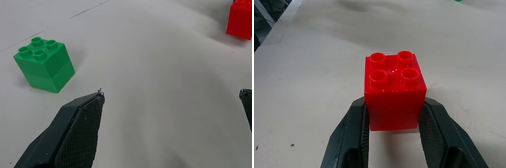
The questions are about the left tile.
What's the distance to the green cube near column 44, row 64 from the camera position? About 18.7 cm
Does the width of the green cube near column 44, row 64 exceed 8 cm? No
